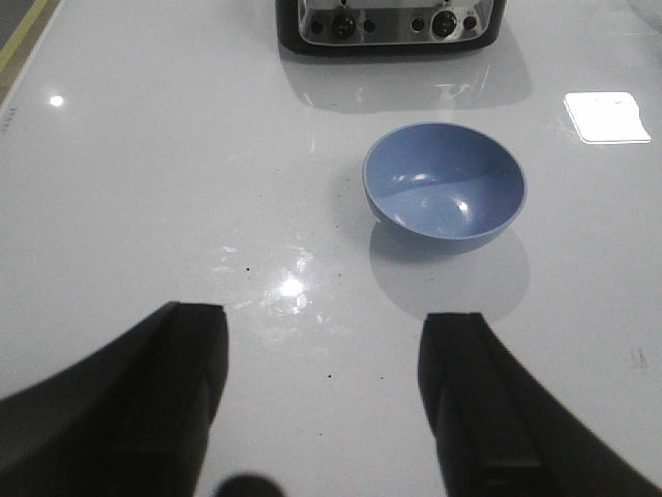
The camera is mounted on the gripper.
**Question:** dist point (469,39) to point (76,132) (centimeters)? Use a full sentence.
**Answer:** The Euclidean distance from point (469,39) to point (76,132) measures 45.4cm.

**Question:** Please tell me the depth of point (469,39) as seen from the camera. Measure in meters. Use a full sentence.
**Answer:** In this image, the depth of point (469,39) is roughly 0.602m.

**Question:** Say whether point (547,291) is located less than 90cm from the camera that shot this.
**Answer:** Yep.

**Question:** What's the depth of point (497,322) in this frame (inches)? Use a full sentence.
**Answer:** The range from the camera to point (497,322) is 15.9in.

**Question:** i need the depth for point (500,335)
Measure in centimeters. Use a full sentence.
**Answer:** Measured from the camera, point (500,335) is 39.7cm away.

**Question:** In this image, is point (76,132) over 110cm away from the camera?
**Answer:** Nope.

